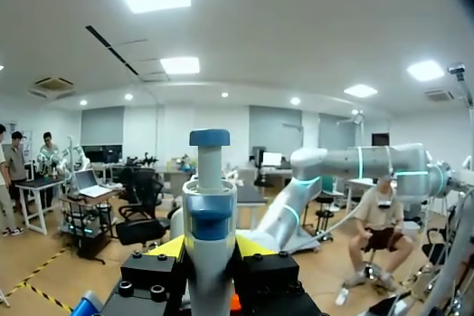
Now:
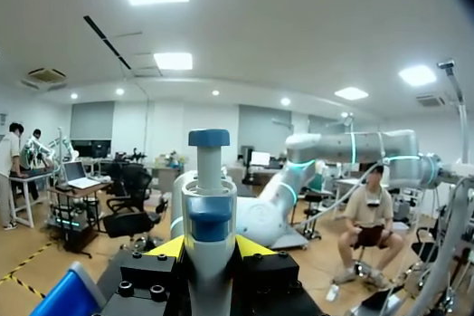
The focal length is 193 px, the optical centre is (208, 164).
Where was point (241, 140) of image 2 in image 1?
[252, 141]
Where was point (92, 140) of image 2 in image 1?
[103, 146]
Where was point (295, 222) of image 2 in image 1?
[307, 223]
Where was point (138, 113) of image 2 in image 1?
[148, 117]
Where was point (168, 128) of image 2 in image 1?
[179, 131]
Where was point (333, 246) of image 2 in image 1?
[344, 249]
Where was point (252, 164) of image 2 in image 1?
[264, 165]
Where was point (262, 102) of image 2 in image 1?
[272, 102]
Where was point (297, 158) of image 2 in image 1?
[301, 175]
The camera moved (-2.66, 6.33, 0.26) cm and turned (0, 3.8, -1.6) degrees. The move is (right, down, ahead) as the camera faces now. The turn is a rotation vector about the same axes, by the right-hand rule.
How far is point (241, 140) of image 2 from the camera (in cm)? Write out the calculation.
Match in image 1: (252, 141)
Lens distortion: small
With the camera's turn undone = (252, 141) rotated by (0, -3.8, 1.6) degrees = (239, 142)
Disparity in x = 239 - 241 = -2 px, too small to triangulate
Estimated depth ≈ 550.5 cm
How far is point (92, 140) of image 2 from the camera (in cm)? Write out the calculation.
Match in image 1: (103, 146)
Lens distortion: too large to triangulate
Estimated depth ≈ 512.7 cm
